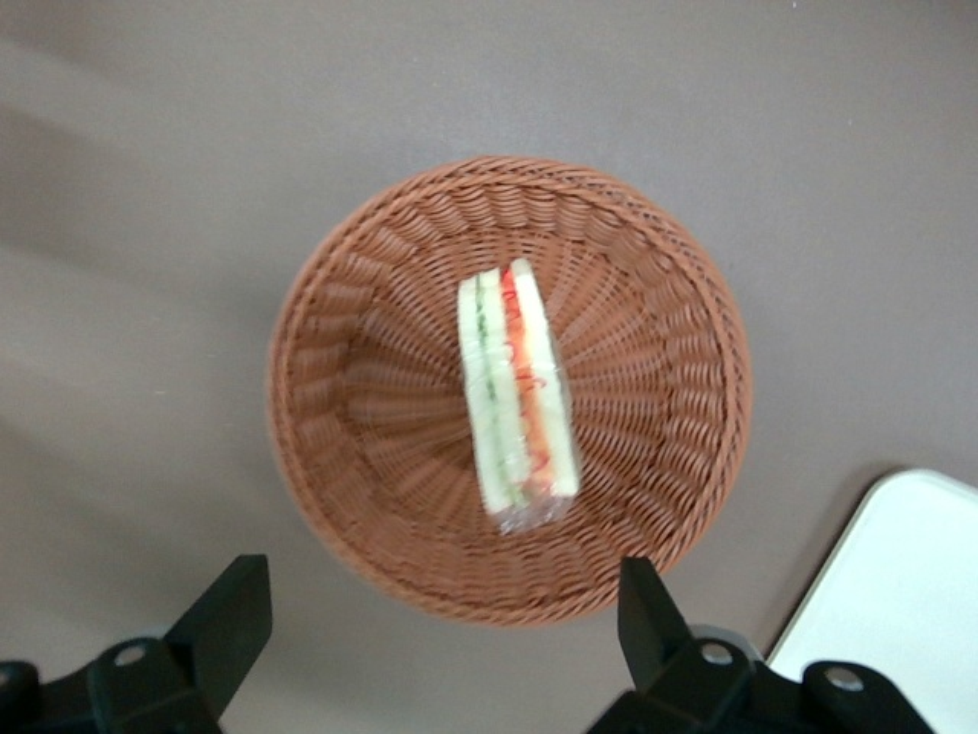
Input: Using the tray seen at 900,610 as the anchor, which vertical direction in the image is the sandwich? Answer up or down.
Output: up
Input: Getting the basket seen at 338,461 to the tray seen at 900,610 means moving it which way on screen, right or left?
Output: right
Input: The sandwich doesn't move. Which way, right or left, does the tray seen at 900,610 need to travel in the image to reach it?
Output: left
Input: Is the sandwich less than 0.03 m wide?
Output: no
Input: Answer up or down. In the frame, which way is the basket seen at 338,461 from the tray seen at 900,610?
Output: up
